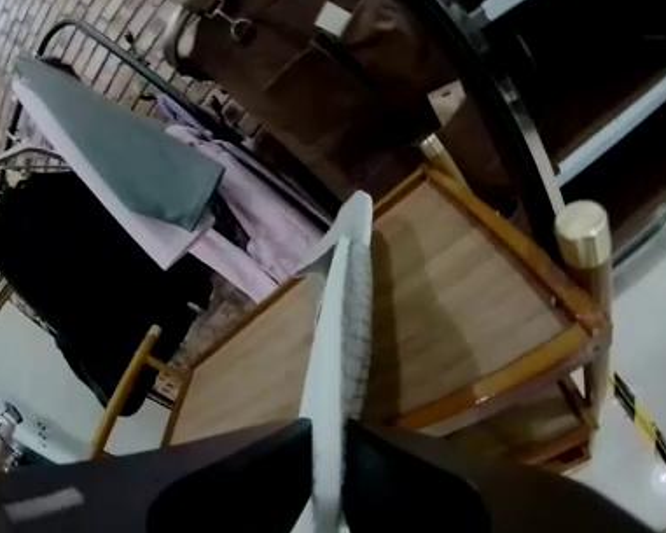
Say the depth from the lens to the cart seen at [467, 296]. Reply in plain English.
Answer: I'd estimate 6.4 inches.
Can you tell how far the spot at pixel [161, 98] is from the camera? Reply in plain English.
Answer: The spot at pixel [161, 98] sits about 18.3 inches away.
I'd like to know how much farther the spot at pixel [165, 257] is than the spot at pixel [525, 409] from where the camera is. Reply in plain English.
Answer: Something like 6.0 inches.
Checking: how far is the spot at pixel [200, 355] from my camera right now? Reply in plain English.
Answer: Maybe 21.0 inches.
